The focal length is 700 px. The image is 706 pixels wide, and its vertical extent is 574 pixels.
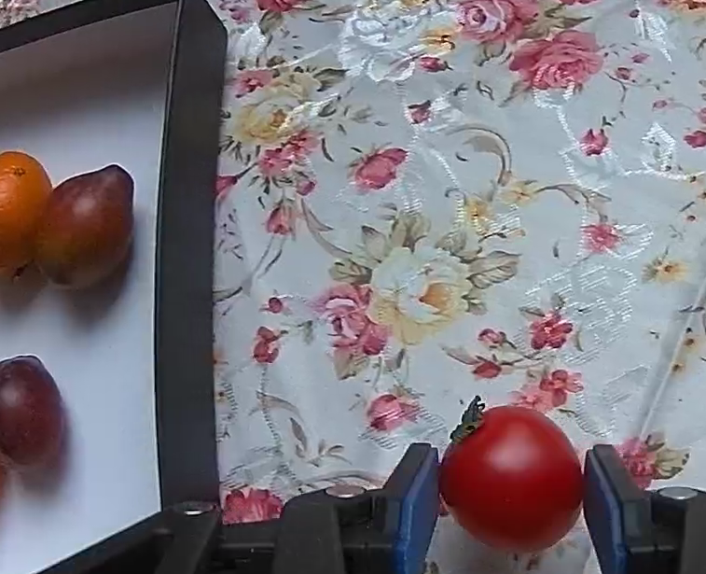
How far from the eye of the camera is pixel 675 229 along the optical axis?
0.630ft

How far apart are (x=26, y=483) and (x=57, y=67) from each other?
152mm

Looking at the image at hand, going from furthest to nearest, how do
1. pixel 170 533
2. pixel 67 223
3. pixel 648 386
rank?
pixel 67 223 → pixel 648 386 → pixel 170 533

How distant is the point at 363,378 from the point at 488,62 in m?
0.109

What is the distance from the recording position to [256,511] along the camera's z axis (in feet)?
0.678

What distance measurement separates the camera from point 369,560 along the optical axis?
0.331ft

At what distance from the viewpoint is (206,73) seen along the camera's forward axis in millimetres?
222

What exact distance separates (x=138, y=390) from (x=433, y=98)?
0.445 ft

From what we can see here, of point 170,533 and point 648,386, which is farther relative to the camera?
point 648,386

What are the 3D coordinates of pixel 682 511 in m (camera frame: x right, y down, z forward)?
(0.049, 0.035, 0.093)

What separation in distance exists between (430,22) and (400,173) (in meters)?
0.057

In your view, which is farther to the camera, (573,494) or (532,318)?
(532,318)

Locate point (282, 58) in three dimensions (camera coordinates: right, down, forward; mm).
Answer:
(-28, -81, 240)

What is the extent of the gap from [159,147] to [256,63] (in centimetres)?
4.5

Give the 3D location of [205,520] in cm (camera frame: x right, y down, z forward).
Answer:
(-2.3, 3.4, 9.8)

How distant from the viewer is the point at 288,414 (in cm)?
21.0

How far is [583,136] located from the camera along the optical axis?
206 millimetres

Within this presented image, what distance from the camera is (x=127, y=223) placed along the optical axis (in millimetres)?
221

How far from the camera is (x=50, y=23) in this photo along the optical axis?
0.730 feet

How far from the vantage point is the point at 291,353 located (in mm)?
213

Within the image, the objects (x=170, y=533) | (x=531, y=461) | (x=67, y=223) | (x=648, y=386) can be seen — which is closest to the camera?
(x=170, y=533)

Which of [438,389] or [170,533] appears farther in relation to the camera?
[438,389]

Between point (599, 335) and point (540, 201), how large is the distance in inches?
1.76
